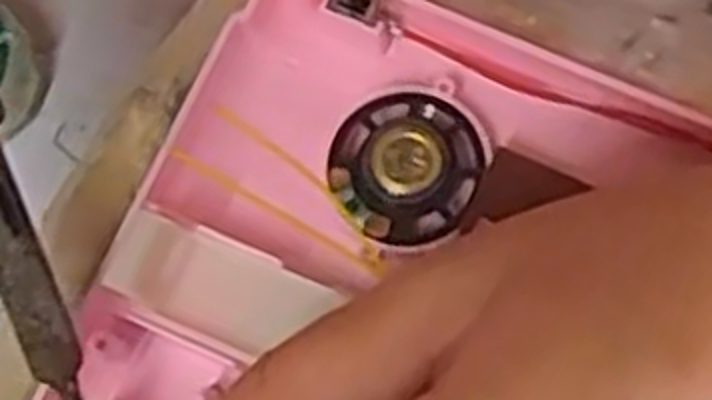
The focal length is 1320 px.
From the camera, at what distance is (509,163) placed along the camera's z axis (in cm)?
23.6

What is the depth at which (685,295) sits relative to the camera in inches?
6.38

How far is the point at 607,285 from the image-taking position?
16.5cm

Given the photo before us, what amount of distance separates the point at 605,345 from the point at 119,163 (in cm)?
11.0

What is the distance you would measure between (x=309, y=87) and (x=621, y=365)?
4.31 inches

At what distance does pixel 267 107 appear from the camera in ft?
0.81

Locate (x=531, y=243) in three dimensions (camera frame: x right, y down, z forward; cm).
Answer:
(2.4, 0.6, 18.3)

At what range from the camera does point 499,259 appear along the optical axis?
0.18 meters

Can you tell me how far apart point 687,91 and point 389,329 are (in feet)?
0.27

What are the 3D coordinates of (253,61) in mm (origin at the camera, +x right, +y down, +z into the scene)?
(-19, -26, 248)

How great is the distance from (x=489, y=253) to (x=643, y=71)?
7.1 centimetres

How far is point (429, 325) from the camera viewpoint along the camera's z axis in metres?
0.18

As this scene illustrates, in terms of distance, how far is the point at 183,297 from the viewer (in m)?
0.24

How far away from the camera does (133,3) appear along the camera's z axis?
0.28 meters

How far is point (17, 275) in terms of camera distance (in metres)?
0.20

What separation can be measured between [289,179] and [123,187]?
3.1cm

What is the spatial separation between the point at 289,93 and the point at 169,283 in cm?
4.2

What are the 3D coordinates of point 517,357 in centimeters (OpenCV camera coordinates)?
(1.9, 1.9, 15.8)
